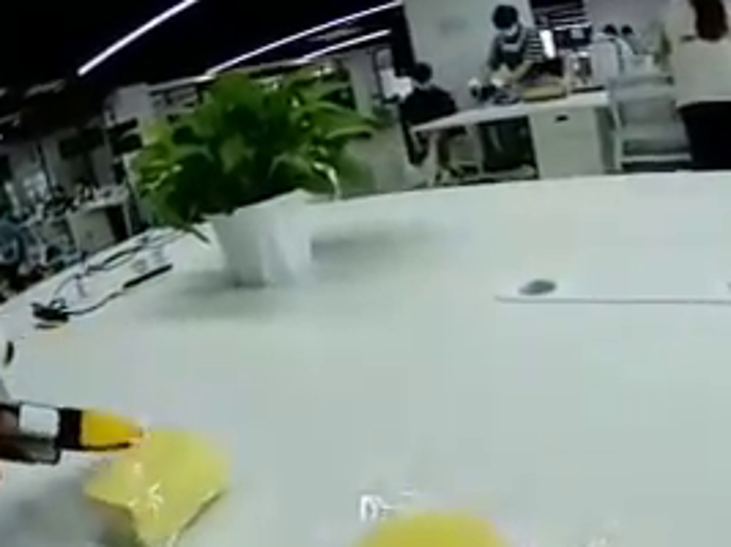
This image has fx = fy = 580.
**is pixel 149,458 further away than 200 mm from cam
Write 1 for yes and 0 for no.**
1

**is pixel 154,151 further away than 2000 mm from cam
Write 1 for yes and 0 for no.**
0

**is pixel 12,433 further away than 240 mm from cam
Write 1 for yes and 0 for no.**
1

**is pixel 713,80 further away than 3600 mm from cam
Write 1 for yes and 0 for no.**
0

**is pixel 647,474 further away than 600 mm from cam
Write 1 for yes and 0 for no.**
0

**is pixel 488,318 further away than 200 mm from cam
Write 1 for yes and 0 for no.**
1

